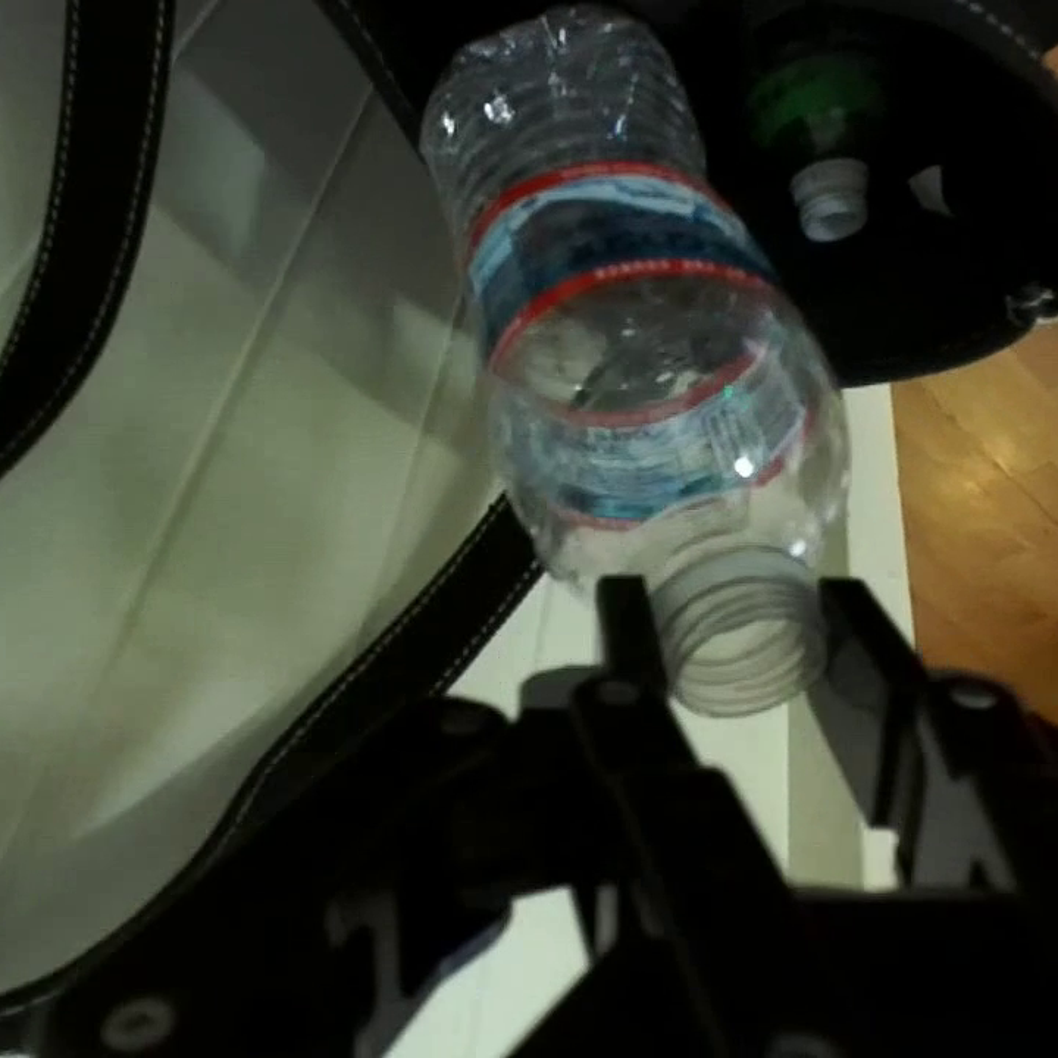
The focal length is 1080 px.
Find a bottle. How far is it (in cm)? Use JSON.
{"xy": [813, 97], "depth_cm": 42.3}
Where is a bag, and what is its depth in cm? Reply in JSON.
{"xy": [1042, 240], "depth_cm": 34.8}
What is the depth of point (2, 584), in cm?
33.1
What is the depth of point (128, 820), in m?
0.332
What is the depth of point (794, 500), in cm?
16.6
